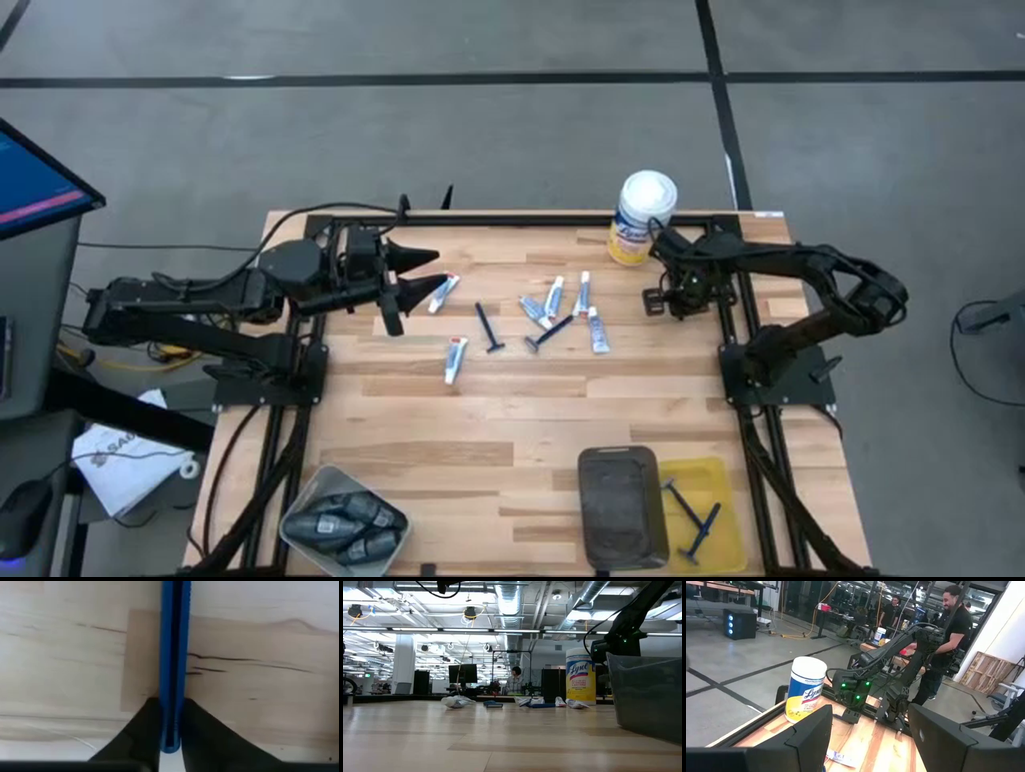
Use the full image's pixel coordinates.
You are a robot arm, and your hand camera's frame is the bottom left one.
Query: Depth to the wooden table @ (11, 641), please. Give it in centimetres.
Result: 8.1 cm
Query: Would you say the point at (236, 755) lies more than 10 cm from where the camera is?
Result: No
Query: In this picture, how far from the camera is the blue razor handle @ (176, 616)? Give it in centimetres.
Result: 8.4 cm
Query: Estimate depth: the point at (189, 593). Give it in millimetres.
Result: 80 mm
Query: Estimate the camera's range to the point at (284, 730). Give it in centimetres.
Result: 11.3 cm
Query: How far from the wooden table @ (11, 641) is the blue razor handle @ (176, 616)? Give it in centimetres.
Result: 5.6 cm
